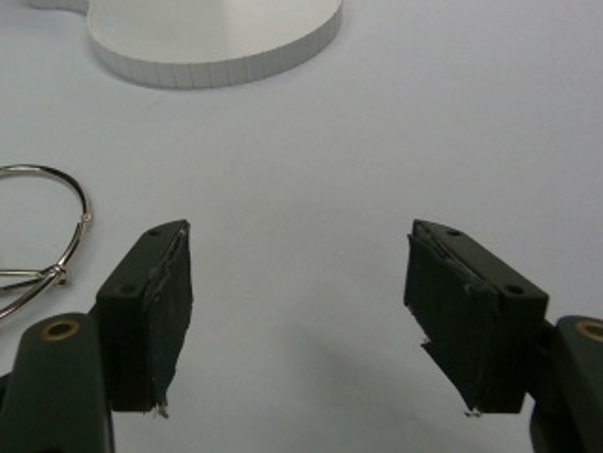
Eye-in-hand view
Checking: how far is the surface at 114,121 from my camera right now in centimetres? Roughly 20.9 centimetres.
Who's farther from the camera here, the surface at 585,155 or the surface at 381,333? The surface at 585,155.
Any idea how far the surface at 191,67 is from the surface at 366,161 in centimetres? Roughly 11.1 centimetres.
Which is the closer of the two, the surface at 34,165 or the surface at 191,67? The surface at 34,165.
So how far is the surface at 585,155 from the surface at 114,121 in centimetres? Roughly 22.7 centimetres.
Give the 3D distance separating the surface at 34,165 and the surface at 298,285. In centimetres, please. Roughly 14.1 centimetres.
